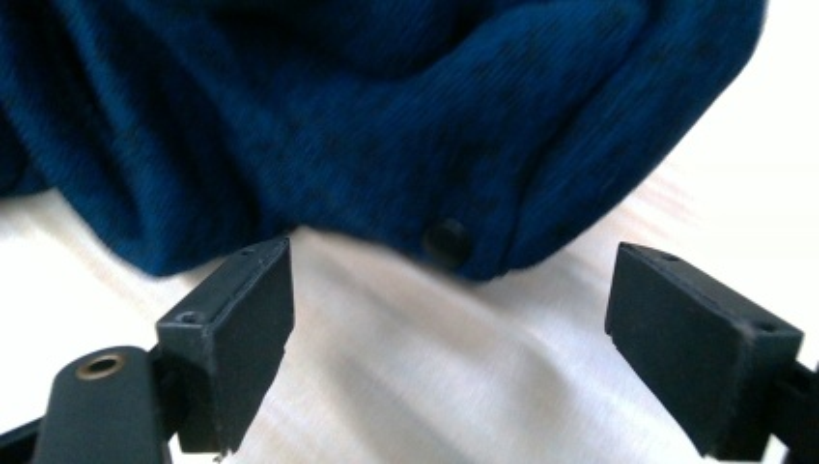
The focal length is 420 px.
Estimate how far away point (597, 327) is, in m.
0.126
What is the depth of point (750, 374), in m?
0.062
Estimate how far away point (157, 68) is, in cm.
10.1
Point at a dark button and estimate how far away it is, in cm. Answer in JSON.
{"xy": [447, 240], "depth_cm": 10.2}
